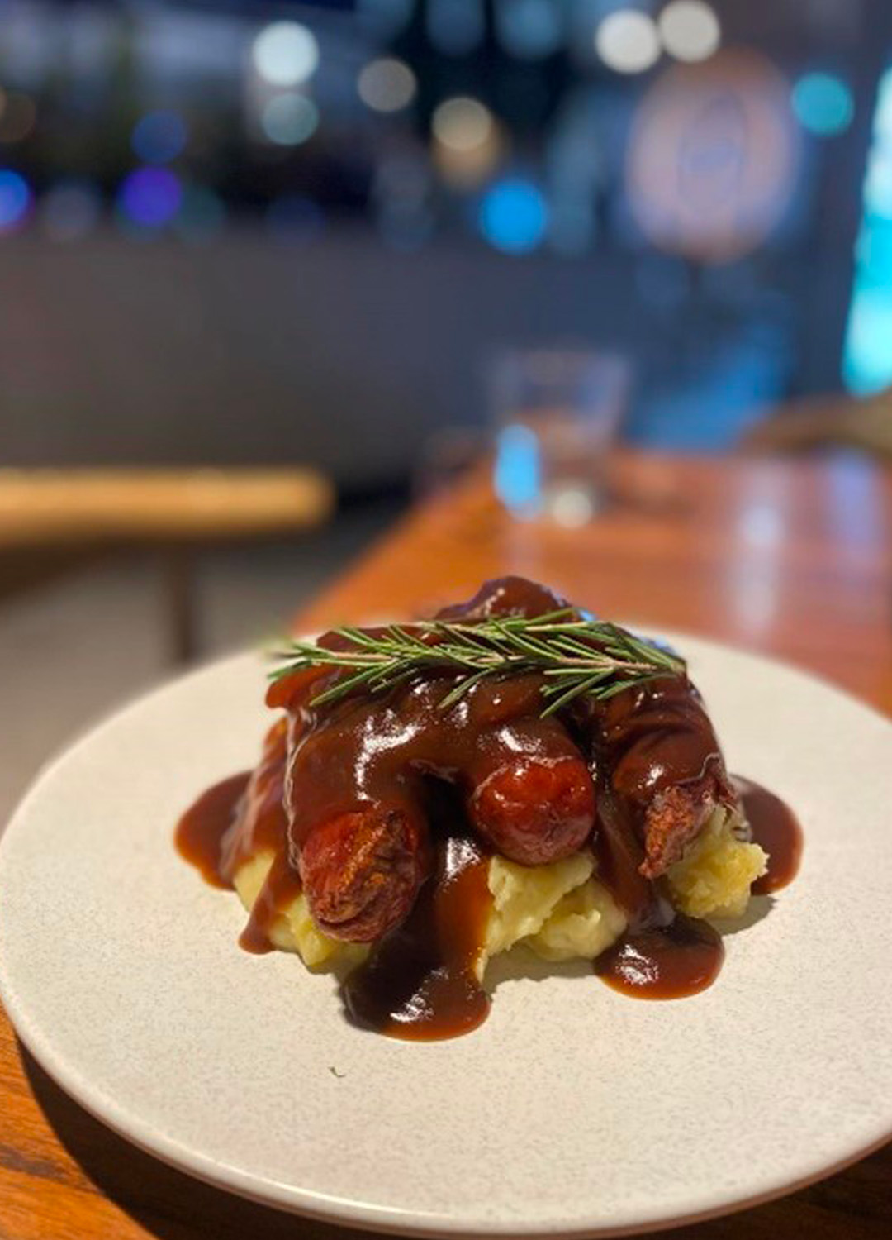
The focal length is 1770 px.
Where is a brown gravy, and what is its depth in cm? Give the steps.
Position in the image: (458, 887)
Opposite edges: (176, 832), (800, 832)
Apparent size = 800 - 176 = 624 px
Physical size ≈ 16.7 cm
Depth = focal length * physical size / apparent size = 1770 * 16.7 / 624 = 47.4 cm
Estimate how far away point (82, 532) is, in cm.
98.4
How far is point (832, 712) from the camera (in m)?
0.587
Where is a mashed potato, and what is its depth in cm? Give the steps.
Position in the image: (548, 902)
Opposite edges: (272, 935), (763, 872)
Apparent size = sqrt((763 - 272)^2 + (935 - 872)^2) = 495 px
Physical size ≈ 13.2 cm
Depth = focal length * physical size / apparent size = 1770 * 13.2 / 495 = 47.2 cm
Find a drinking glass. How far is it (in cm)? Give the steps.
Position in the image: (555, 429)
Opposite edges: (548, 518), (562, 350)
Apparent size = sqrt((562 - 548)^2 + (518 - 350)^2) = 169 px
Physical size ≈ 9.9 cm
Depth = focal length * physical size / apparent size = 1770 * 9.9 / 169 = 103.7 cm
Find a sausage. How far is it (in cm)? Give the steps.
Position in the image: (661, 765)
Opposite edges: (649, 684), (674, 862)
Apparent size = sqrt((674 - 649)^2 + (862 - 684)^2) = 180 px
Physical size ≈ 4.8 cm
Depth = focal length * physical size / apparent size = 1770 * 4.8 / 180 = 47.2 cm
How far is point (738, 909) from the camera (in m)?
0.486
